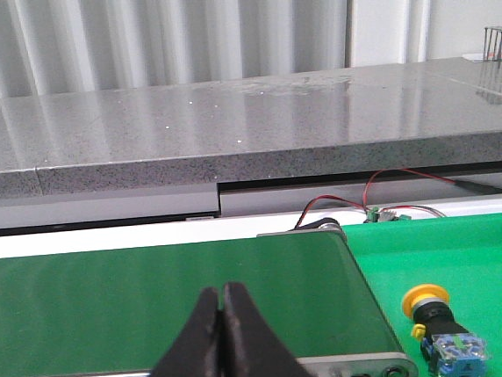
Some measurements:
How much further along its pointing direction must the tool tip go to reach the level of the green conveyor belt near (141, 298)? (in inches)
7.2in.
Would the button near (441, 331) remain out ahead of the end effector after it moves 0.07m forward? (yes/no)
yes
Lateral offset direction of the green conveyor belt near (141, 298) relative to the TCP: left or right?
Pretty sure it's left.
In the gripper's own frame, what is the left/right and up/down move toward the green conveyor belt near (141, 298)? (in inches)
It's 2.4in to the left and 4.4in down.
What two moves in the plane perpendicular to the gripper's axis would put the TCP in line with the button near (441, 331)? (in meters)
Go 0.160m to the right and 0.132m down.
